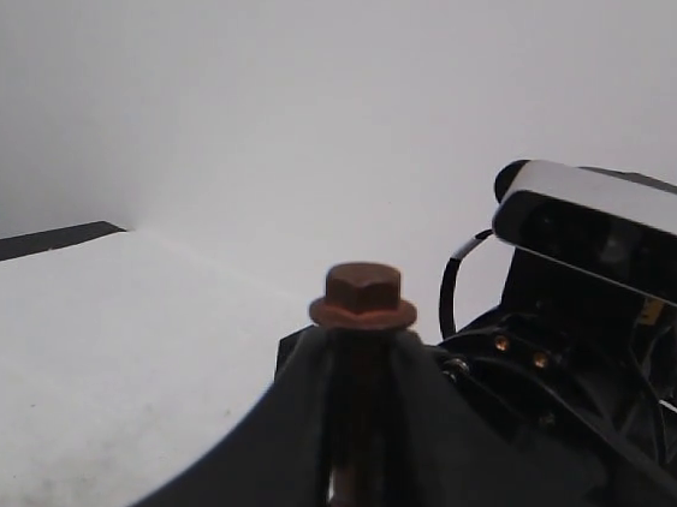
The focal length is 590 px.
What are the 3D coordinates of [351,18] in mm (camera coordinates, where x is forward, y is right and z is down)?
(706, 16, -286)

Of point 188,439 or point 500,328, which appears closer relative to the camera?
point 500,328

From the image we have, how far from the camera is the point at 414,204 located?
747 mm

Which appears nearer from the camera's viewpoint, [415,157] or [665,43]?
[665,43]

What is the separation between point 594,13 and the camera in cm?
61.1

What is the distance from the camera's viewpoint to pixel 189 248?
871 mm

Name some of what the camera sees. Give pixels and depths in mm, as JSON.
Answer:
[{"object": "bolt", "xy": [363, 305], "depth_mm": 102}]

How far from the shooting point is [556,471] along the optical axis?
0.151 meters

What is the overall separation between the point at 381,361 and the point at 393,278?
0.047 ft

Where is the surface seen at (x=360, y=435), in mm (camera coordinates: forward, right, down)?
(109, 4, 32)

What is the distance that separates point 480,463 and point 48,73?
0.962m

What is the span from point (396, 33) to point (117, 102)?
1.381 ft

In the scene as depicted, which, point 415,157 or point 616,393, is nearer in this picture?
point 616,393

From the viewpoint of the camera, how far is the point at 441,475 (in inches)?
2.78

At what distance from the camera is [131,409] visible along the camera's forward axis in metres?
0.512

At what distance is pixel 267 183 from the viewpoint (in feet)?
2.664

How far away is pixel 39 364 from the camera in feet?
1.736

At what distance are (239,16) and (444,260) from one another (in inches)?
16.12
